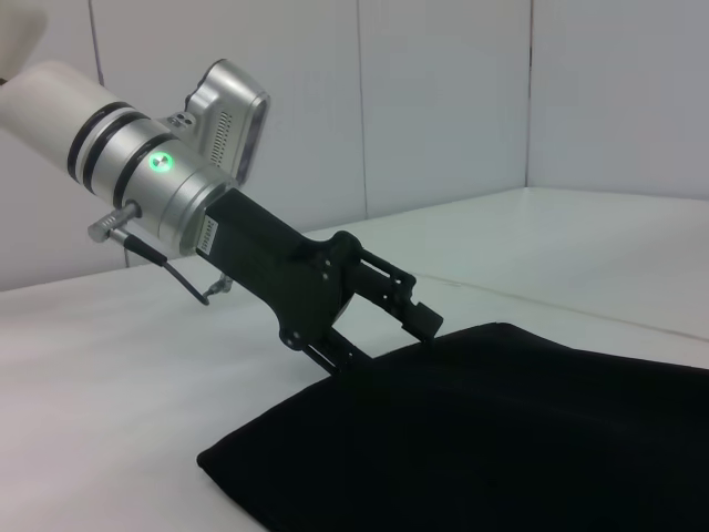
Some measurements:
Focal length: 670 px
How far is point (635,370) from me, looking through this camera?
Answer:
16.6 inches
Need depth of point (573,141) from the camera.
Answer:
47.7 inches
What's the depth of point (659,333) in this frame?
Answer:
20.4 inches
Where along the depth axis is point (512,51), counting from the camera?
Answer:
47.9 inches
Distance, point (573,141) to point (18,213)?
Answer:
35.6 inches
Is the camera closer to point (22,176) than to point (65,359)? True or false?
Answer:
false
